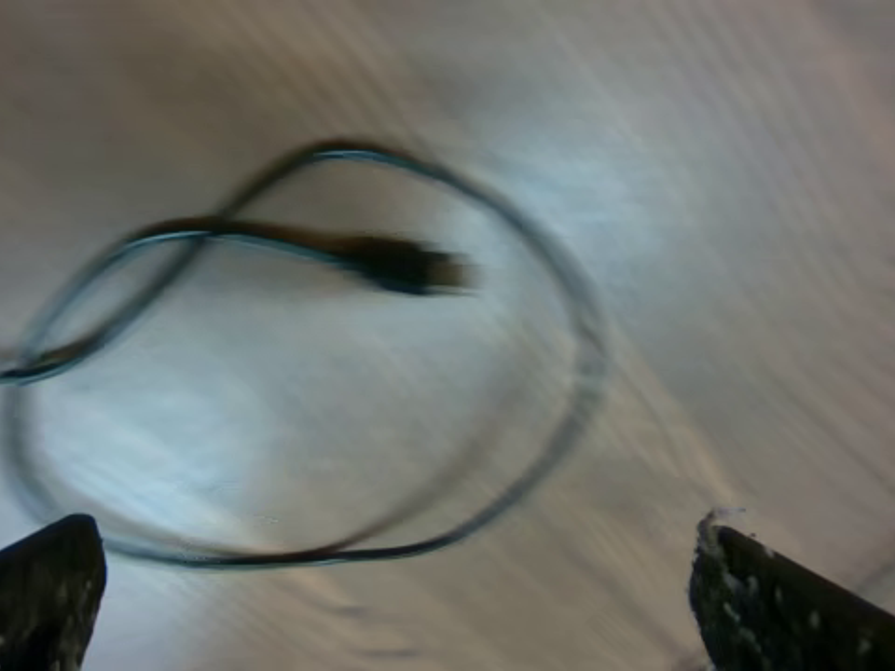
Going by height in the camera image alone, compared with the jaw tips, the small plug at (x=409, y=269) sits higher.
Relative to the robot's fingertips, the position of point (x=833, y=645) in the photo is lower.
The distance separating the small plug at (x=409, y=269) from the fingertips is 13.5 centimeters.
